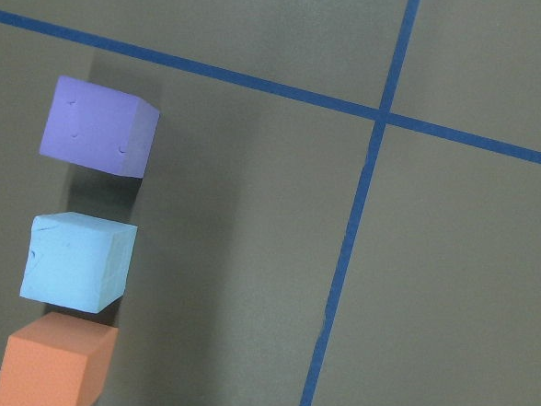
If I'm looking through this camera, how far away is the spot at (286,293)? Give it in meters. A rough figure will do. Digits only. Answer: 0.38
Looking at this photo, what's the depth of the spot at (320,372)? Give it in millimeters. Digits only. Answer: 383
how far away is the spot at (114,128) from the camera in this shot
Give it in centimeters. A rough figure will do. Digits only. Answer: 31
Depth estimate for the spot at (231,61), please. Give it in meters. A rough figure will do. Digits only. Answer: 0.37
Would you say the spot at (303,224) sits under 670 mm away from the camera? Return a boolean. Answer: true
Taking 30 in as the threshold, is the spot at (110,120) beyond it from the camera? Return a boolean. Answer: false
